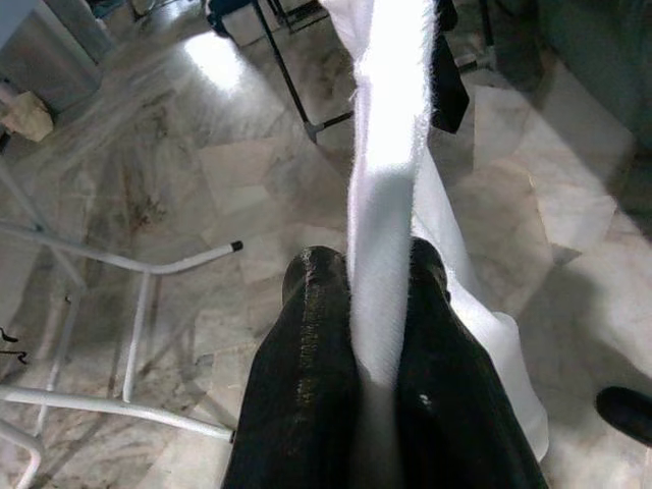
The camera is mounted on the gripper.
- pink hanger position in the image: Pink hanger not visible
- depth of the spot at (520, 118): 1025 mm
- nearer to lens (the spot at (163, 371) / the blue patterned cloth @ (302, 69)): Not in the image
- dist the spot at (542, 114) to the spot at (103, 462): 1253 mm
